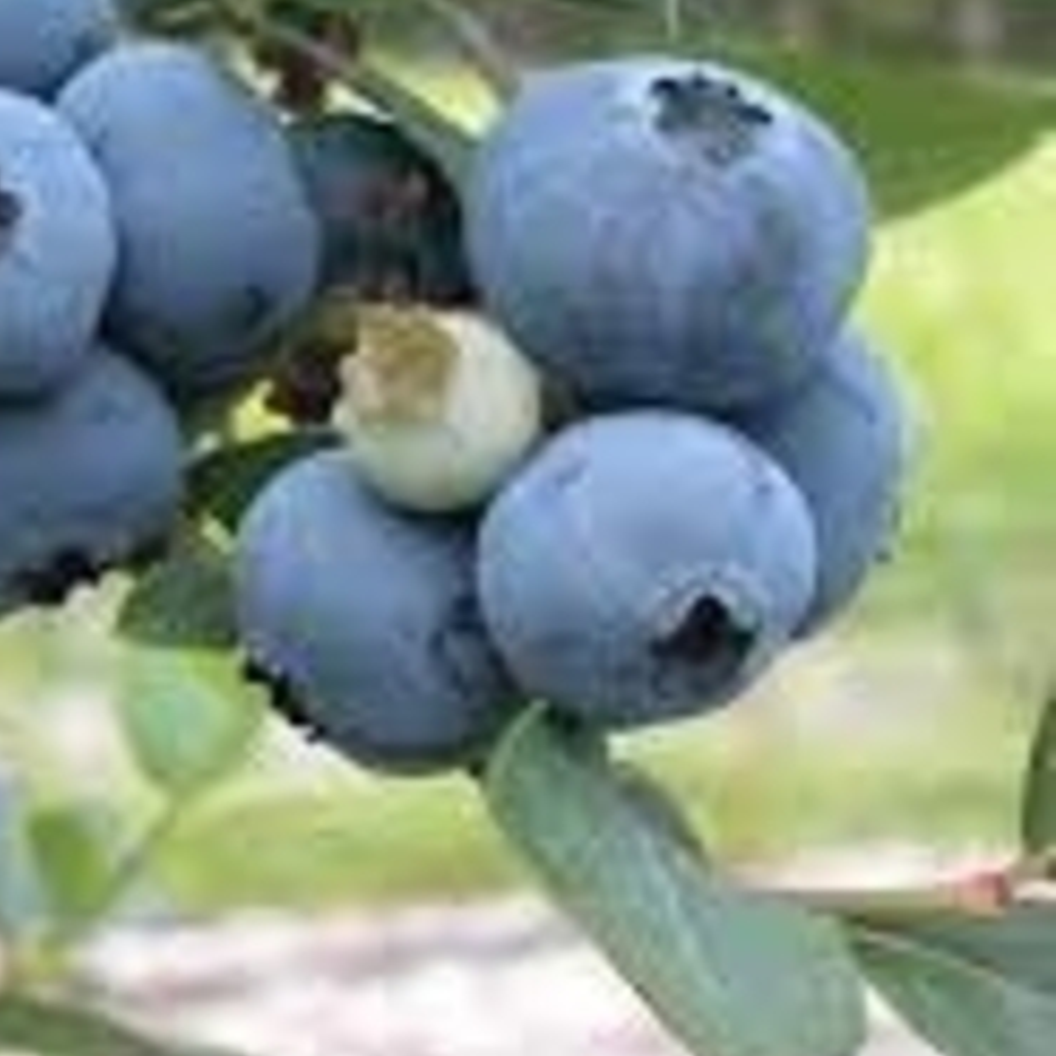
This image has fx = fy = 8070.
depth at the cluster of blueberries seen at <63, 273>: 383mm
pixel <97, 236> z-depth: 384mm
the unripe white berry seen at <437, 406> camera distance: 373mm
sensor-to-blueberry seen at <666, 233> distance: 374mm
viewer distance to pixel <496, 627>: 374mm
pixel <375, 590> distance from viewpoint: 377mm
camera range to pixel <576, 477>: 372mm
